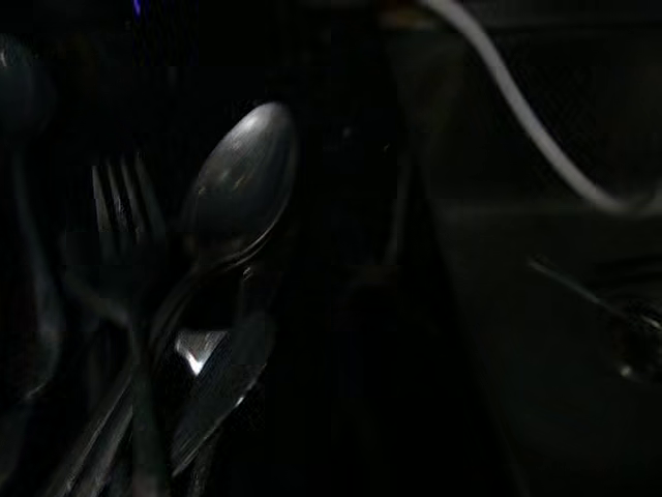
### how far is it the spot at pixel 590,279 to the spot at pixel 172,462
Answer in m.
0.426 m

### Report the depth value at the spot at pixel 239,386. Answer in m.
0.084 m

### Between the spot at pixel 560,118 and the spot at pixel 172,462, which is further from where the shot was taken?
The spot at pixel 560,118

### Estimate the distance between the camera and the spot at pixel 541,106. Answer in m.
0.337 m

